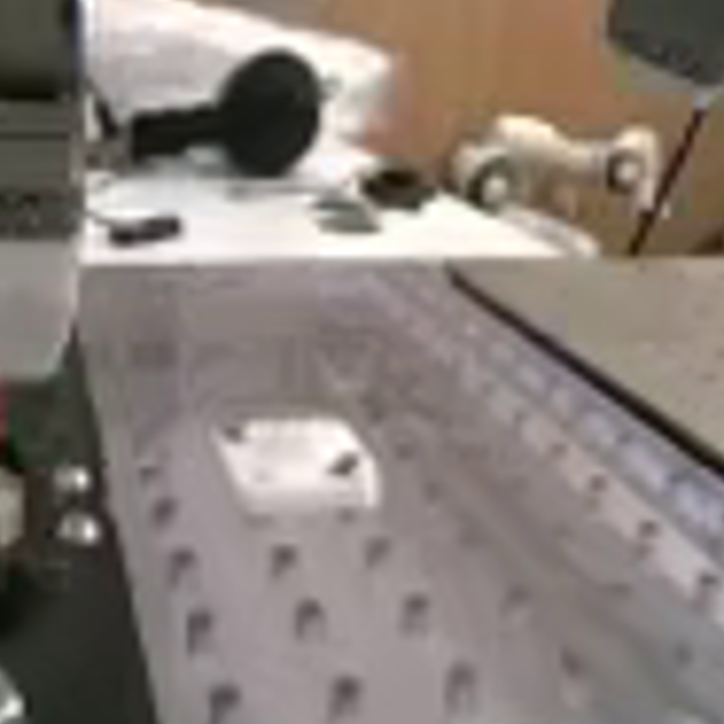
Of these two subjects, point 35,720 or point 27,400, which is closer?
point 35,720

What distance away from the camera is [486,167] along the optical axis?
2715 millimetres

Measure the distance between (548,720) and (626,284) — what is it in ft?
1.090

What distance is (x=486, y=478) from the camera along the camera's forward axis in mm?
307

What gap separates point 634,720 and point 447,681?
0.035 metres

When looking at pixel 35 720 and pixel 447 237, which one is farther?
pixel 447 237

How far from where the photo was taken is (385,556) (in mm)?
262

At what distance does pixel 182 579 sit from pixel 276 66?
89.2cm

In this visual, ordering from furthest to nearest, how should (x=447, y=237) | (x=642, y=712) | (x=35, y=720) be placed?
(x=447, y=237)
(x=642, y=712)
(x=35, y=720)

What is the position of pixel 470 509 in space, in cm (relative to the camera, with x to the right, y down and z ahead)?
(2.8, 2.9, 28.9)

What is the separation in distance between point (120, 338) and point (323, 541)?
0.154m

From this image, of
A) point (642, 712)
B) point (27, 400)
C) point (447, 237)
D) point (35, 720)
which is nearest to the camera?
point (35, 720)

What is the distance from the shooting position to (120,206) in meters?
0.945

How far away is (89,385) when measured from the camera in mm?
347

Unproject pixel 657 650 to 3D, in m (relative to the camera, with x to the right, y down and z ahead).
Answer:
(0.061, 0.046, 0.237)

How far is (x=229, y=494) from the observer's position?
284 millimetres

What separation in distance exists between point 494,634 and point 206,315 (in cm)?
21.6

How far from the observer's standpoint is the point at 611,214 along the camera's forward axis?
10.327 ft

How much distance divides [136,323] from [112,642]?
215 mm

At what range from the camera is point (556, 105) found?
9.877ft

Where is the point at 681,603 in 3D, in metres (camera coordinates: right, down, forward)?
(0.071, 0.041, 0.255)

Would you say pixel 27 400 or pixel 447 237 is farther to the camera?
pixel 447 237

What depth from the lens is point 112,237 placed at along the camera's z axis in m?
0.830
